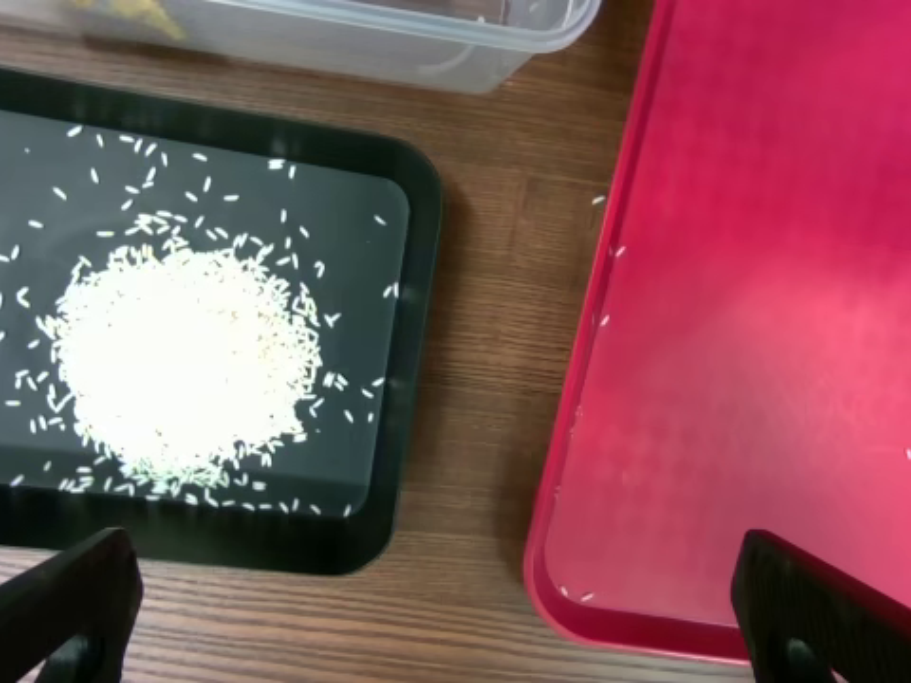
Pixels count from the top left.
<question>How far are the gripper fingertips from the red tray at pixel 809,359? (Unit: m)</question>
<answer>roughly 0.306 metres</answer>
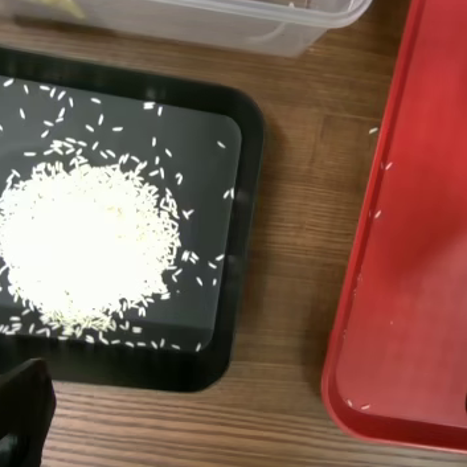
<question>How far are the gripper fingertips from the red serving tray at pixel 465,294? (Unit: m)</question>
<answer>roughly 0.278 metres</answer>
